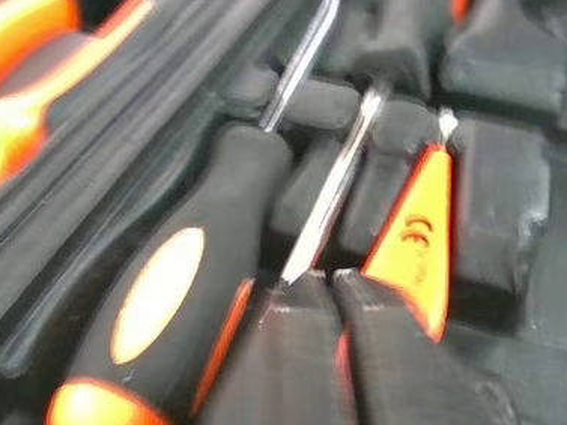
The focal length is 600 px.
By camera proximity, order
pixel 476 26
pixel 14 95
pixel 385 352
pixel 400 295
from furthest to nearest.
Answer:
1. pixel 476 26
2. pixel 14 95
3. pixel 400 295
4. pixel 385 352

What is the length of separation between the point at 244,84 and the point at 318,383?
97 mm

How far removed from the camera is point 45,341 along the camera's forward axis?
10.3cm

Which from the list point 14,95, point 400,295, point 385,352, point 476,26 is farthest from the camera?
point 476,26

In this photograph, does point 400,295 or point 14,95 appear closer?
point 400,295

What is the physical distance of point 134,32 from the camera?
16.8 cm

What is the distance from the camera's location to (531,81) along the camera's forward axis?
172mm

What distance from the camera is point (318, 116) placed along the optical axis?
15.4 cm

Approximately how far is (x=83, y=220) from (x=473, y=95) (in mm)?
117

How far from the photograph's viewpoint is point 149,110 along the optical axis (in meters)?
0.142

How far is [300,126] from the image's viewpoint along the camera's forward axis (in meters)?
0.153

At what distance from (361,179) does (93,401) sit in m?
0.079

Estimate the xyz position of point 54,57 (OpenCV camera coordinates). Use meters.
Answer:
(-0.063, -0.043, 0.167)

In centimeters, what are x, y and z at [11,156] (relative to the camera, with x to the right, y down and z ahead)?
(-6.0, -1.2, 13.2)

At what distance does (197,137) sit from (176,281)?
4.9 centimetres

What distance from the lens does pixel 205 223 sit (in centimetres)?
12.0

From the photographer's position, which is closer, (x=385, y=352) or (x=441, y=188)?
(x=385, y=352)

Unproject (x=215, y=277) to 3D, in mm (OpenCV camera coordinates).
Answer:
(-13, 12, 111)

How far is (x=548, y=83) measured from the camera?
171 millimetres

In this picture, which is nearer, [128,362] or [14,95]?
[128,362]

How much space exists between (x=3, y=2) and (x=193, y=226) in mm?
109

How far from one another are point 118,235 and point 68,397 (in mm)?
37

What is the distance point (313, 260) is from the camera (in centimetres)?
12.9
